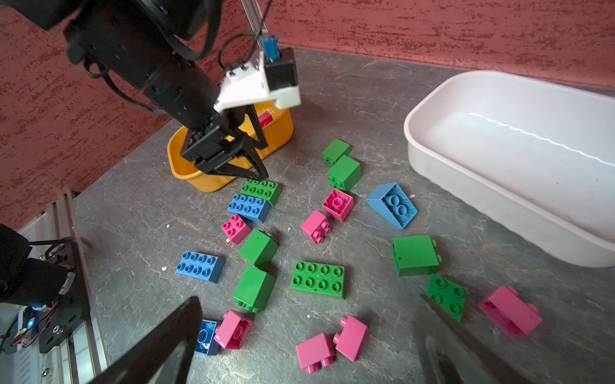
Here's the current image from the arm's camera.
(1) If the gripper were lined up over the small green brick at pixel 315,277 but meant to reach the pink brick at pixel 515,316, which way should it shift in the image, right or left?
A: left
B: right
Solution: B
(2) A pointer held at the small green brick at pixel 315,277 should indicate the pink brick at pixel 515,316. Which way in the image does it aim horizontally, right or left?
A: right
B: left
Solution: A
